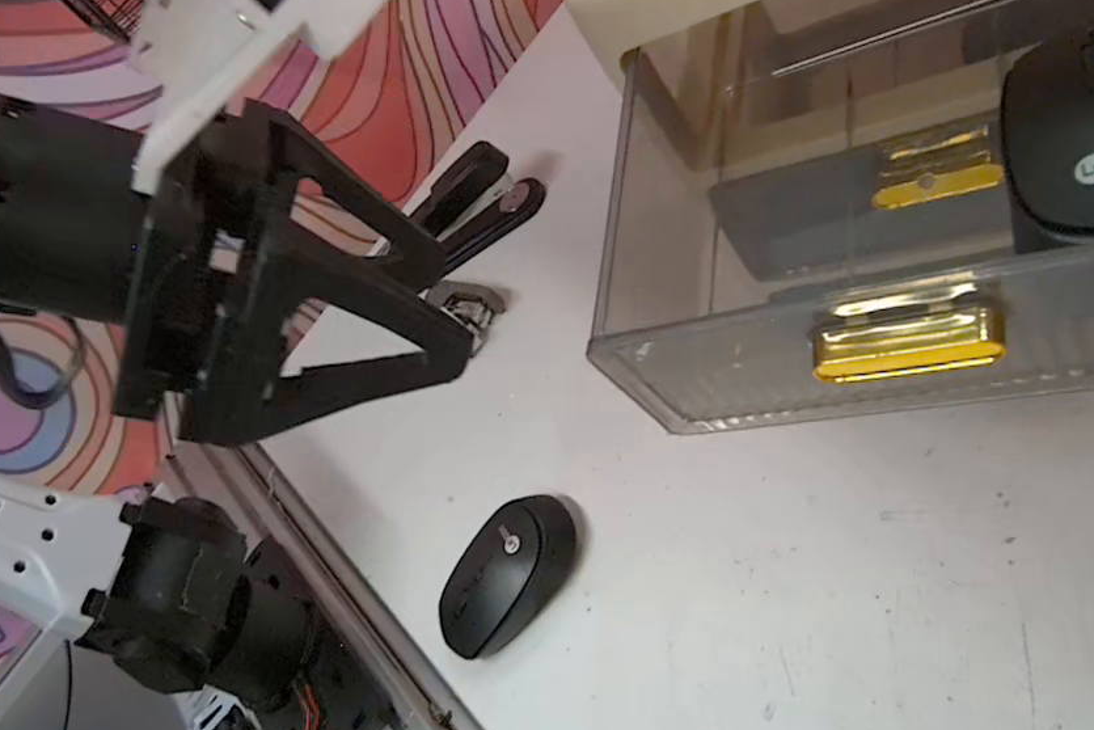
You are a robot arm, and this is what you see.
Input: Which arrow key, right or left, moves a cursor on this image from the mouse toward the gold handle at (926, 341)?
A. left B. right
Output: B.
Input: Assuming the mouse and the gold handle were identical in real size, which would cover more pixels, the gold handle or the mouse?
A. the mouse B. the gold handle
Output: B.
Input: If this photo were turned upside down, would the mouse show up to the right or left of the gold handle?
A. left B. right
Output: B.
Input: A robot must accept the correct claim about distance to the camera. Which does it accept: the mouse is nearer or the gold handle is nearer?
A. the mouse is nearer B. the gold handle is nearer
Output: B.
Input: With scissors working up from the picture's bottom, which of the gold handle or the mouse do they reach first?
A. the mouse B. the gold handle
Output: A.
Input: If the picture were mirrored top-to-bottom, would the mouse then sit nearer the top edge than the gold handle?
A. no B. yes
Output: B.
